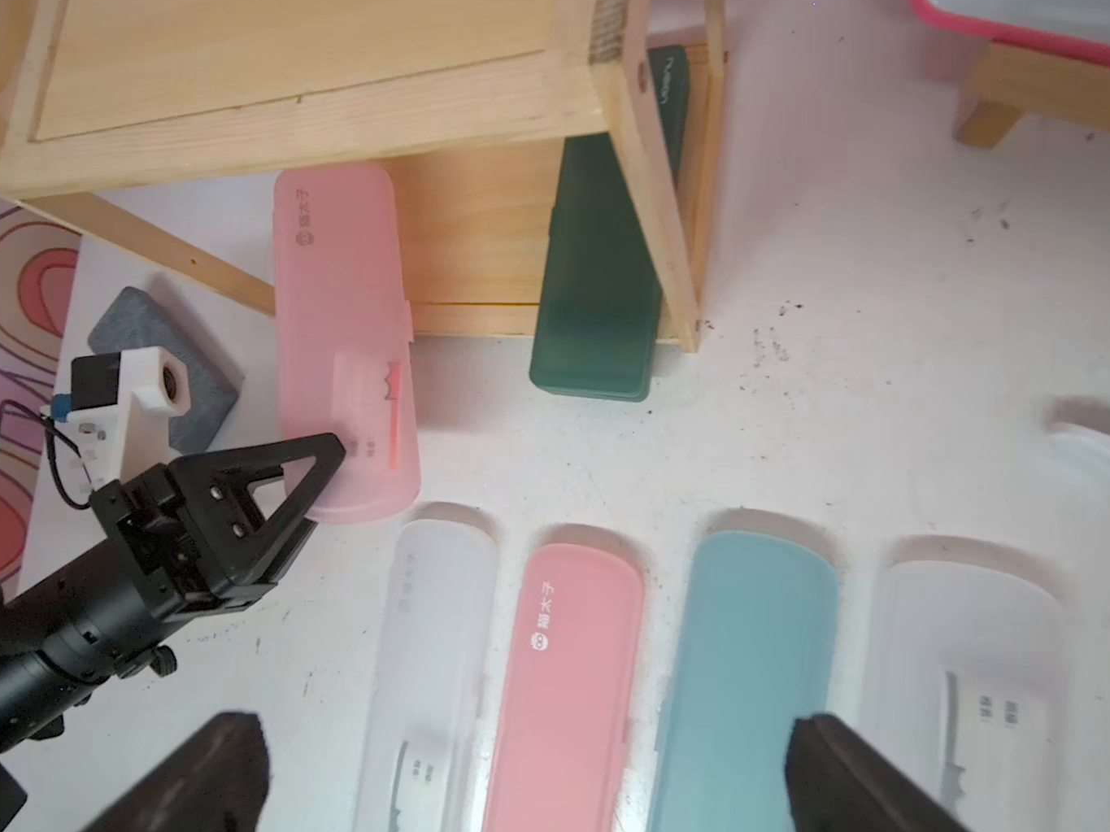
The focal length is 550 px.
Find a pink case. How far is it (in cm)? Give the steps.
Location: (558, 764)
Edges: (498, 729), (624, 748)
Size in the image = √((624 − 498)² + (748 − 729)²) = 127 px
Actual size ≈ 7.7 cm
Distance from the camera = focal length × actual size ÷ size in the image = 550 × 7.7 ÷ 127 = 33.3 cm
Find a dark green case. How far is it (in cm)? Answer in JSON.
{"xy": [601, 296], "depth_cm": 31.7}
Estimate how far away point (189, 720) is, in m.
0.446
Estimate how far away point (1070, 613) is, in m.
0.260
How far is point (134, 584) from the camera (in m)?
0.250
